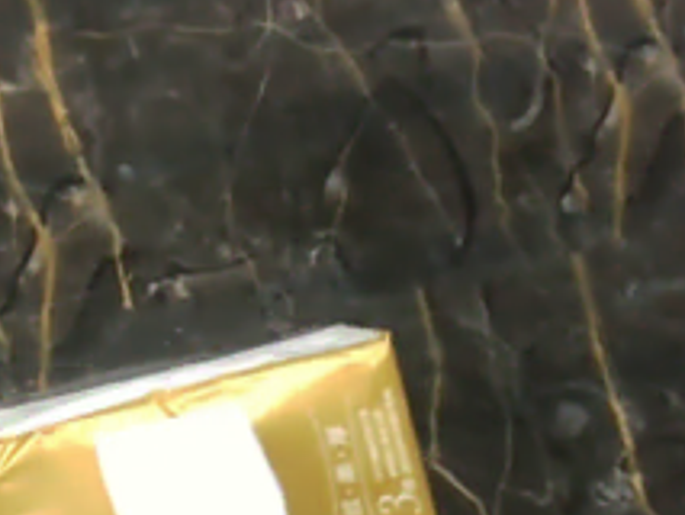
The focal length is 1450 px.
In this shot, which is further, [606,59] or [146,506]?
[606,59]

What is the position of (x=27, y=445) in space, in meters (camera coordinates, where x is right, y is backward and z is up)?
(-0.062, -0.279, -0.037)

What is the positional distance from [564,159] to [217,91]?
0.09 m

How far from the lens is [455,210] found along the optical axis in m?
0.36

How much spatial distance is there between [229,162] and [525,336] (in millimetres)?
85

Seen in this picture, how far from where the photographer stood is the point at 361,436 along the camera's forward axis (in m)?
0.30

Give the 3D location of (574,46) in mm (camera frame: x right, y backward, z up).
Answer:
(57, -372, 52)

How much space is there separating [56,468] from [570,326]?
0.14 m

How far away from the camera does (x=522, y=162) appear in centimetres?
36.7

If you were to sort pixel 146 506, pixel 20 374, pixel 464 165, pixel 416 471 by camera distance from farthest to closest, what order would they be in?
pixel 464 165
pixel 20 374
pixel 416 471
pixel 146 506

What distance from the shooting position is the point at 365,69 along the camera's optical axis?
0.36 meters

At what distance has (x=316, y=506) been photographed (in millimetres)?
293

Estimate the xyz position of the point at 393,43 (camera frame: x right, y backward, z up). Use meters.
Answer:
(0.012, -0.360, 0.052)

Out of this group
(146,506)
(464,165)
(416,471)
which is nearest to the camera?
(146,506)

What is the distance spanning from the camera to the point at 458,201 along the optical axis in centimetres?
36.2

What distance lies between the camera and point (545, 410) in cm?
36.4

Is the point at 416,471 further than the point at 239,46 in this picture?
No

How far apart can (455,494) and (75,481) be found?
0.369 feet

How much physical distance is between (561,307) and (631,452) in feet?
0.13

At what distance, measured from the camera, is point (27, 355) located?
0.33m

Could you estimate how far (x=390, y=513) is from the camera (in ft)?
0.97

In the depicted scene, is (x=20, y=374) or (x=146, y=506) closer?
(x=146, y=506)

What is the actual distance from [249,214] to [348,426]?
0.243 feet
